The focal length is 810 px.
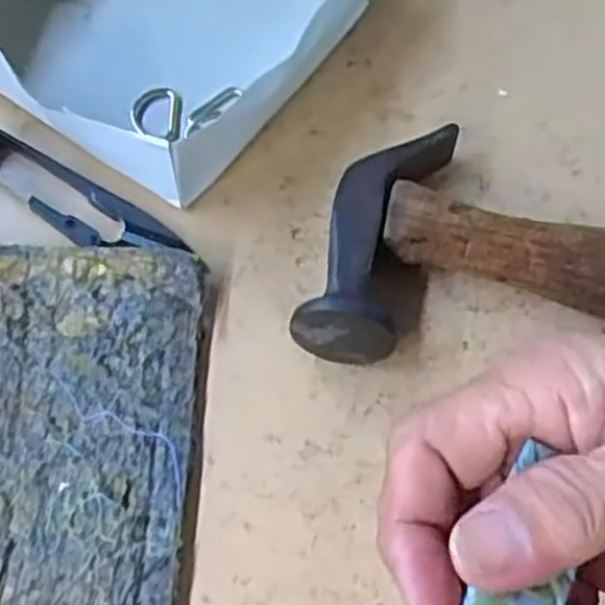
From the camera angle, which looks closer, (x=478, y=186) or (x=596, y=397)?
(x=596, y=397)

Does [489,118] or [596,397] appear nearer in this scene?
[596,397]

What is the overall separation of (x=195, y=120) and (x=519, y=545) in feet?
0.690

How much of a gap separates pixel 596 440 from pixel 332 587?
110mm

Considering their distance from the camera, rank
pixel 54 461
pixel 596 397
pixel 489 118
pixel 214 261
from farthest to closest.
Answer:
pixel 489 118, pixel 214 261, pixel 54 461, pixel 596 397

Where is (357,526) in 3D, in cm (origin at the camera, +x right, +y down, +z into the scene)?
(1.7, 7.0, 25.3)

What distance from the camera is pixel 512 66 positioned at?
33.2 cm

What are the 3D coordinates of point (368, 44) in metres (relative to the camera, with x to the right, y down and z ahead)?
(0.027, -0.106, 0.333)

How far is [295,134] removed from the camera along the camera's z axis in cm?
31.6

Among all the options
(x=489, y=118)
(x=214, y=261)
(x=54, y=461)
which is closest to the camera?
(x=54, y=461)

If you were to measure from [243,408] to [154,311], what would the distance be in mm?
45

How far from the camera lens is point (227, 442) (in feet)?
0.861

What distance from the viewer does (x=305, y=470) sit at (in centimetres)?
26.0

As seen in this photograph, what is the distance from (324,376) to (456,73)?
0.141 meters

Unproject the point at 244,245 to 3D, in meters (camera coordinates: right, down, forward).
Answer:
(-0.021, -0.021, 0.293)

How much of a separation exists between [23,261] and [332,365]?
11.4 cm

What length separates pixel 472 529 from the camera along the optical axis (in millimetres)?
159

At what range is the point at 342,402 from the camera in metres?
0.271

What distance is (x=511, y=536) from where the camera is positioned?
0.158m

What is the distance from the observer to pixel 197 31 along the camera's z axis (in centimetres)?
32.9

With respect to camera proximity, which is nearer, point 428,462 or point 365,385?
point 428,462

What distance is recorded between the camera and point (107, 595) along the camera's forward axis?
239mm

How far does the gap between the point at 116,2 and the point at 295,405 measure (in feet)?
0.617
